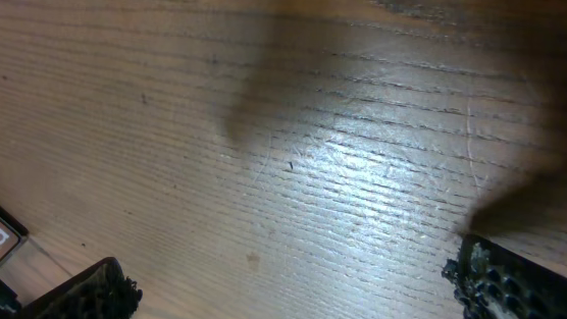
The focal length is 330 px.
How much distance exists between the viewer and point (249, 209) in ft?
0.441

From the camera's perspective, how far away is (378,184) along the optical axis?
105 millimetres

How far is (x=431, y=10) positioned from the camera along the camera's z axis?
0.249 feet

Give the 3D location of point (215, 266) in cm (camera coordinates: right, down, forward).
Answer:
(-3.4, 5.3, 16.5)

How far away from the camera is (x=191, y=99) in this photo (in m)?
0.117

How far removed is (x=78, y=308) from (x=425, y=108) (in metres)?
0.098

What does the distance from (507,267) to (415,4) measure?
0.063m

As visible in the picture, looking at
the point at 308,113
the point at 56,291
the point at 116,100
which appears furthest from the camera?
the point at 116,100

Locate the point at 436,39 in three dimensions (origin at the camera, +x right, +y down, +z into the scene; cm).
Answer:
(3.6, -2.9, 7.8)

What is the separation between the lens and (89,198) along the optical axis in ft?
0.595

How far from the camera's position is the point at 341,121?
0.099 metres

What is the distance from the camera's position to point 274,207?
0.420ft

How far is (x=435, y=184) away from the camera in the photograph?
9.7 centimetres

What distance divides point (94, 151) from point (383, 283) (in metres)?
0.142

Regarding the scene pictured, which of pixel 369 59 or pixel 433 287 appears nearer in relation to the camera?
pixel 369 59

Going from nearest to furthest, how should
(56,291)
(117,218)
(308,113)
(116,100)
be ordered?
(56,291), (308,113), (116,100), (117,218)

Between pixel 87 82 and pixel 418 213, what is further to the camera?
pixel 87 82

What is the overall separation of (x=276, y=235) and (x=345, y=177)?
4.4 cm

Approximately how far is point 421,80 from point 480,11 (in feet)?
0.062

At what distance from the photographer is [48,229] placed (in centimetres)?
22.7

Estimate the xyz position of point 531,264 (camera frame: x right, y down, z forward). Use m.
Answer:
(0.054, 0.023, 0.073)

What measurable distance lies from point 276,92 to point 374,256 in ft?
0.224

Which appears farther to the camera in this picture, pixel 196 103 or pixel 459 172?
pixel 196 103
